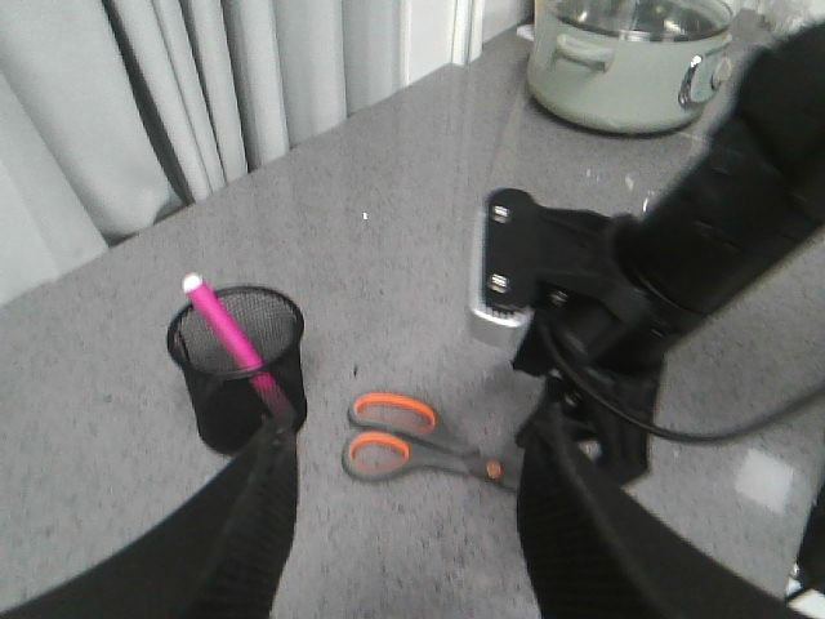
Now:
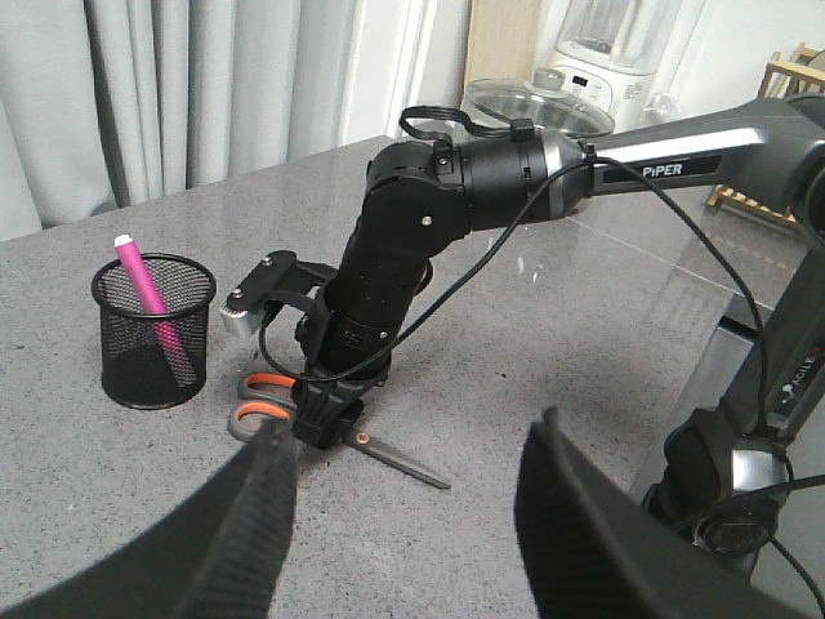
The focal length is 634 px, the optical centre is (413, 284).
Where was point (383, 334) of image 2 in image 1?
moved
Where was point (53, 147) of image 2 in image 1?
[101, 158]
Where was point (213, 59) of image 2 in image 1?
[252, 21]
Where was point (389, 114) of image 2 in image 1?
[454, 34]
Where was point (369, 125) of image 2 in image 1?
[433, 52]
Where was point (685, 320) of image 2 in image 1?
out of view
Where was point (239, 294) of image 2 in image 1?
moved
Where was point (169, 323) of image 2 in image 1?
[264, 372]
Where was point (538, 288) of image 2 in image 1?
hidden
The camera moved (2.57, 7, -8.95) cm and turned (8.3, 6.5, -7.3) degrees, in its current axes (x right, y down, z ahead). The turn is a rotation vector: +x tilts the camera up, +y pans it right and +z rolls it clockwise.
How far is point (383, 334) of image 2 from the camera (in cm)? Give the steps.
In image 1: it moved, so can't triangulate
Estimated depth ≈ 44.1 cm
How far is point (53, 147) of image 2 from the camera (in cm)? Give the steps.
In image 1: (101, 158)
Lens distortion: small
Corrected for the turn = (101, 158) rotated by (-8.3, -6.5, 7.3) degrees = (29, 202)
Shift in y = 202 - 147 = 55 px
Pixels from centre = 202 - 284 = -82 px
Depth = (focal length × move down - pixels from centre × move ahead) / shift = (634 × 7 - (-82) × (-8.95)) / 55 = (4438 - 733.9) / 55 = 3704.1 / 55 = 67.3 cm
